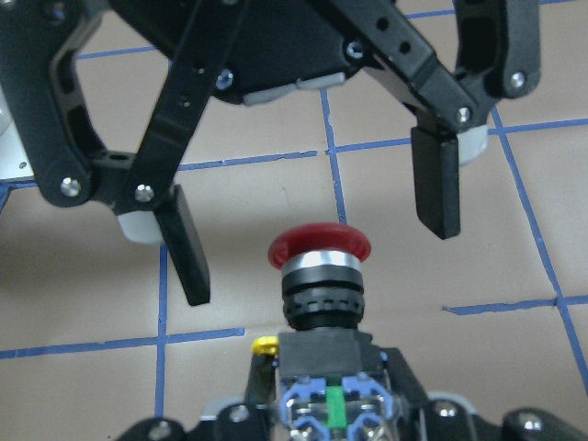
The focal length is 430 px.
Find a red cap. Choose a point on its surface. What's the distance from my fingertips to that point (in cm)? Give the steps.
Where the fingertips would meet: at (327, 375), depth ≈ 16.0 cm
Red cap: at (307, 238), depth ≈ 16.0 cm
Forward = object depth - fingertip depth = 16.0 - 16.0 = 0.0 cm
Right of the fingertips ≈ -0.8 cm
Down from the fingertips ≈ -5.1 cm
Distance = sqrt(forward^2 + right^2 + down^2) = sqrt(0.0^2 + (-0.8)^2 + (-5.1)^2) = 5.2 cm
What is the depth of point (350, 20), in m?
0.13
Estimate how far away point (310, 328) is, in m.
0.14
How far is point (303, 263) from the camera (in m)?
0.15
